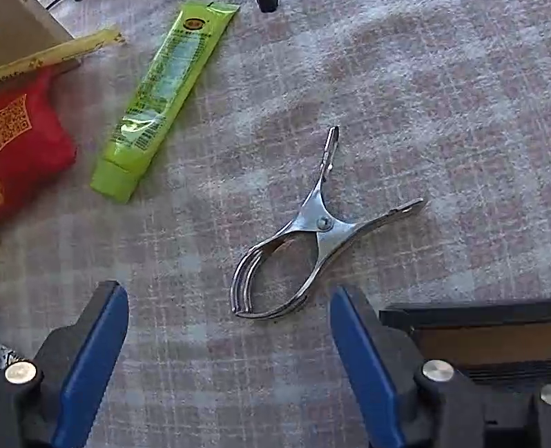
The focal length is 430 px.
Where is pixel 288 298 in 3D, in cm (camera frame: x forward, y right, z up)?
(22.1, 0.7, -3.9)

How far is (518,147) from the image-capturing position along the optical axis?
19.6cm

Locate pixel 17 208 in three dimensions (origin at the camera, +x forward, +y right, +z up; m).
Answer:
(0.280, -0.195, 0.008)

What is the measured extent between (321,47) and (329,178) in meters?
0.080

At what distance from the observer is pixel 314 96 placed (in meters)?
0.231

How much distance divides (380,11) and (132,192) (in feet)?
0.618

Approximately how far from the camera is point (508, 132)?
7.82 inches

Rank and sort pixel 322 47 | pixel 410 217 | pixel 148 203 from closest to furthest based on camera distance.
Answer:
1. pixel 410 217
2. pixel 322 47
3. pixel 148 203

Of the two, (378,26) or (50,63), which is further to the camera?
(50,63)

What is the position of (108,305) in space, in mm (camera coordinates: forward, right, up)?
(100, -42, -21)

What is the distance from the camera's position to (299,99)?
232 mm

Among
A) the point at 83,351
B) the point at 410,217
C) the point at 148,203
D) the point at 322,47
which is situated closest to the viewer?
the point at 83,351

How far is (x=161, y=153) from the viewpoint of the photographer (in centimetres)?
25.7

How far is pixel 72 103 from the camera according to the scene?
0.289 metres

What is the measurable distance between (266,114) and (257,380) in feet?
0.488

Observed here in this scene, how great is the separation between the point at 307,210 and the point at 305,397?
9.8cm

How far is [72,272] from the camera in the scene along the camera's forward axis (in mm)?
266

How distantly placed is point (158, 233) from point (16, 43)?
0.615ft

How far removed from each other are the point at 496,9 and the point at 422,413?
23.4 centimetres

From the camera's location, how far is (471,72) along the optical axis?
20.8 centimetres

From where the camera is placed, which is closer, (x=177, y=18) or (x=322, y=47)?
(x=322, y=47)

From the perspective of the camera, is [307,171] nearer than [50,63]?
Yes

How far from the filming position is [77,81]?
292mm
